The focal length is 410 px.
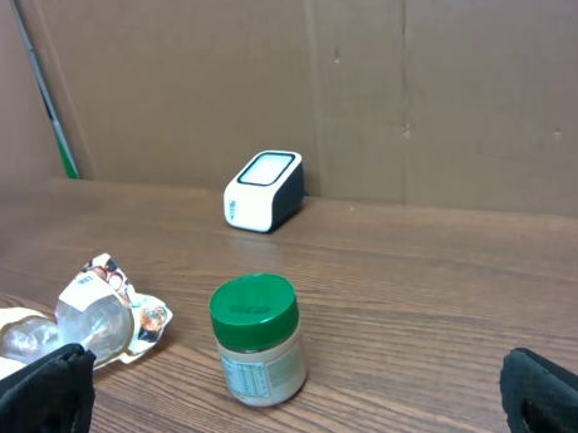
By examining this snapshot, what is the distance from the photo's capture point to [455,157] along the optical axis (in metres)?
0.576

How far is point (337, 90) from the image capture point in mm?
621

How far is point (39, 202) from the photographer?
87.5 cm

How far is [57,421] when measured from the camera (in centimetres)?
7.9

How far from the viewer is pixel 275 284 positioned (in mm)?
323

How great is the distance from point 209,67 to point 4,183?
25.13 inches

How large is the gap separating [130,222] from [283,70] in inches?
14.27

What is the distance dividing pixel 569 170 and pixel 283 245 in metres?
0.391

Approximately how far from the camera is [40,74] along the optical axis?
3.170 ft

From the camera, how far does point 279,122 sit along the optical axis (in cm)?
69.1

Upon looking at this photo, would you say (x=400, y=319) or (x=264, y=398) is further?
(x=400, y=319)

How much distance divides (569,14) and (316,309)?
44.5cm

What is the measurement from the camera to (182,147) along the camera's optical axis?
829 millimetres

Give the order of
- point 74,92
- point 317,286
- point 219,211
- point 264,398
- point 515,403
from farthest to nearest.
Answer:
point 74,92, point 219,211, point 317,286, point 264,398, point 515,403

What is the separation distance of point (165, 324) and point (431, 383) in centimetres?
25.1

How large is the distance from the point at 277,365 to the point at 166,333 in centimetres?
16.7

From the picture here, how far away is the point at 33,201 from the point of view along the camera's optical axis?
891 millimetres

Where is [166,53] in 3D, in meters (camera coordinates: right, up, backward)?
(-0.223, 0.299, -0.755)

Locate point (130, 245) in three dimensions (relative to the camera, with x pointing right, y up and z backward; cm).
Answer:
(-24.0, -4.4, -62.7)

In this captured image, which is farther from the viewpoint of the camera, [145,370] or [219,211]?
[219,211]

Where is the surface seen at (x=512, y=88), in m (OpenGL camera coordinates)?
(0.287, 0.165, -0.510)

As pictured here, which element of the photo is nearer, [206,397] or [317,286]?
[206,397]

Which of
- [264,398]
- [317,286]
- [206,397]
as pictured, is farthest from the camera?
[317,286]
